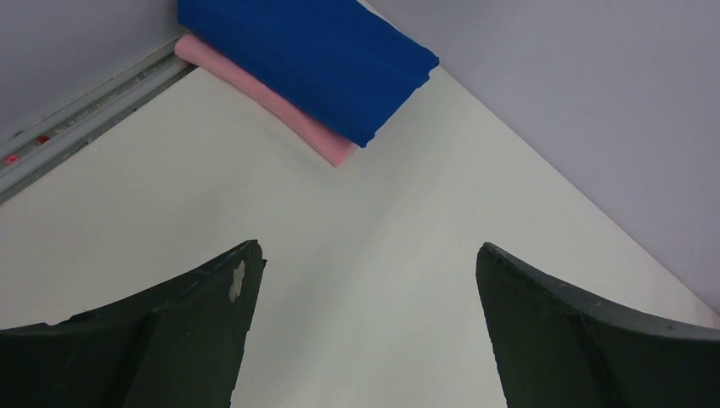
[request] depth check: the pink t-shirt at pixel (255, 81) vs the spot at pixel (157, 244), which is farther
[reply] Probably the pink t-shirt at pixel (255, 81).
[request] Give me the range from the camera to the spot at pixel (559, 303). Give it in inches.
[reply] Roughly 3.3 inches from the viewpoint.
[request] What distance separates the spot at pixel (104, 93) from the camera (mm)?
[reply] It's about 359 millimeters away.
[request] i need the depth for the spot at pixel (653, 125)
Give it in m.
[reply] Roughly 0.530 meters.
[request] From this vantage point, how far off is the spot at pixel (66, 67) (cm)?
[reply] Roughly 32.8 centimeters.
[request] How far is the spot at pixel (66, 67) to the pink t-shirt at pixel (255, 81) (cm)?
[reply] Around 16.6 centimeters, point to point.
